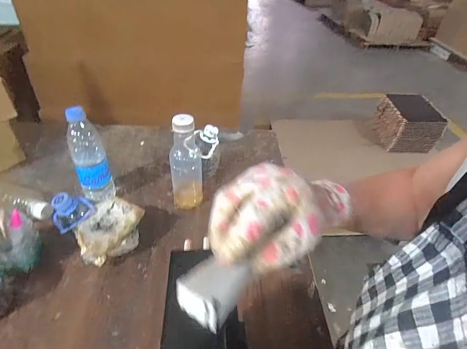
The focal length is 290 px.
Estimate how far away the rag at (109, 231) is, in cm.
54.5
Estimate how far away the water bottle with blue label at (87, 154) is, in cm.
60.0
